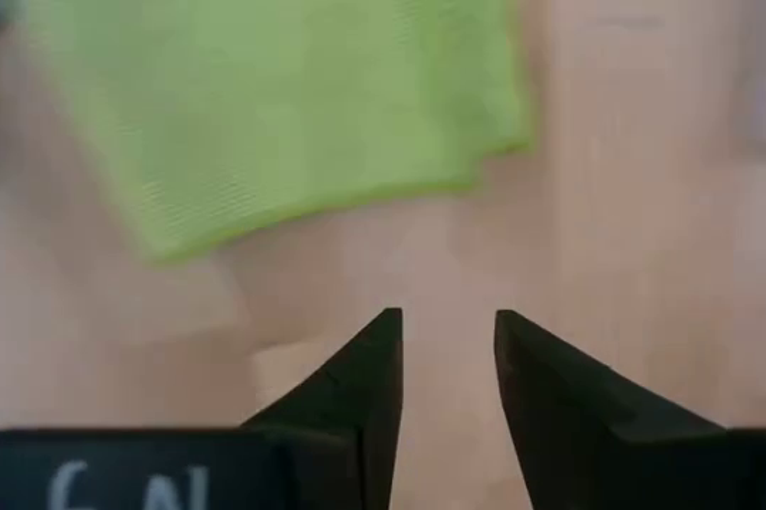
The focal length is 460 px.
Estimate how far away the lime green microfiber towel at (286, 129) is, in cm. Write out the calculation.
Actual size ≈ 16.1 cm
Endpoints: (80, 129), (529, 129)
Apparent size = 529 − 80 = 449 px
Depth = focal length × actual size / apparent size = 460 × 16.1 / 449 = 16.5 cm
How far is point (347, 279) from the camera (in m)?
0.190
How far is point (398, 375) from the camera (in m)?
0.095
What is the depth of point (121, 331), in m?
0.179
